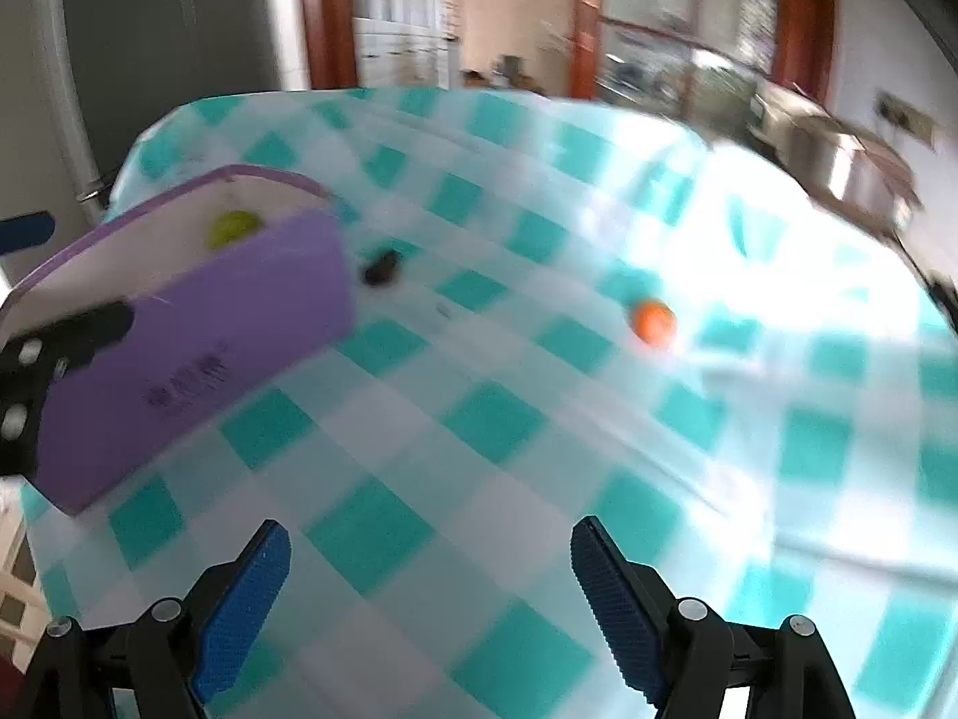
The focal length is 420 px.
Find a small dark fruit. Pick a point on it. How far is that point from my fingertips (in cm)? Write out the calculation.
Where the fingertips would meet: pixel (436, 532), depth ≈ 12.9 cm
Small dark fruit: pixel (382, 268), depth ≈ 36.9 cm
Ahead = object depth − fingertip depth = 36.9 − 12.9 = 24.0 cm
Right of the fingertips ≈ -4.8 cm
Down from the fingertips ≈ -17.4 cm
Distance = √(ahead² + right² + down²) = √(24.0² + (-4.8)² + (-17.4)²) = 30.0 cm
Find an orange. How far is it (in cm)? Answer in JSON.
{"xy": [653, 320], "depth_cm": 31.2}
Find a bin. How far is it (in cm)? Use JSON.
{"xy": [194, 366], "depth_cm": 24.5}
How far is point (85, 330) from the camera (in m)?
0.102
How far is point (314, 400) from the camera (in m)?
0.293
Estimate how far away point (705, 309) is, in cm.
32.8
